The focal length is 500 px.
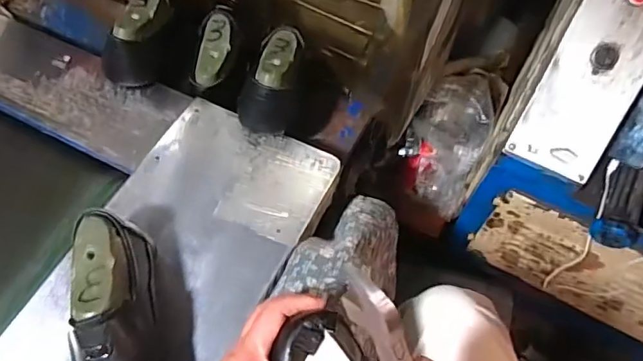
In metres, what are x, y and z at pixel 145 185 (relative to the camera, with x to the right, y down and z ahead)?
(-0.213, 0.006, 0.609)

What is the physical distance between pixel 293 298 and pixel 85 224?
22.6 centimetres

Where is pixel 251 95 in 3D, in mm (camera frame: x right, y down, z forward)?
(-84, -103, 607)

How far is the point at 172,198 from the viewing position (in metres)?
0.604

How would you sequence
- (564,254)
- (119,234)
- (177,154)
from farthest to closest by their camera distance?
(564,254) → (177,154) → (119,234)

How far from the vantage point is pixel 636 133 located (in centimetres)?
77.4

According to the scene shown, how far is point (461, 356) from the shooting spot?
1.666 ft

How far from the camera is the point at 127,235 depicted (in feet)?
1.682

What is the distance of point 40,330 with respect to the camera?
0.550 m

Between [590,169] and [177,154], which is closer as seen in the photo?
[177,154]

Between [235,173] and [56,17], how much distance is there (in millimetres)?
495

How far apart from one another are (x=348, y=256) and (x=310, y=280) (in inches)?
2.13

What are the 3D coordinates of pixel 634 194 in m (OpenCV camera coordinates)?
(0.486, 0.021, 0.781)

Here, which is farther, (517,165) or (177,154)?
(517,165)

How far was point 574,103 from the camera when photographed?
73.7 cm

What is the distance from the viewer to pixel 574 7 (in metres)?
0.730

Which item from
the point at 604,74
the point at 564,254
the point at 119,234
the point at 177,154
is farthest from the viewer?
the point at 564,254

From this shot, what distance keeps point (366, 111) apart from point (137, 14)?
34.0 cm

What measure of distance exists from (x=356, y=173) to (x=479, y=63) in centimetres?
47.5

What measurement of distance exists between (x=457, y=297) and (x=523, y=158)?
0.305 m

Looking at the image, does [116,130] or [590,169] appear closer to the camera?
[116,130]

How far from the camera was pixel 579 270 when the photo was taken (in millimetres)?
929

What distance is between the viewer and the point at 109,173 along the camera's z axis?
641 millimetres
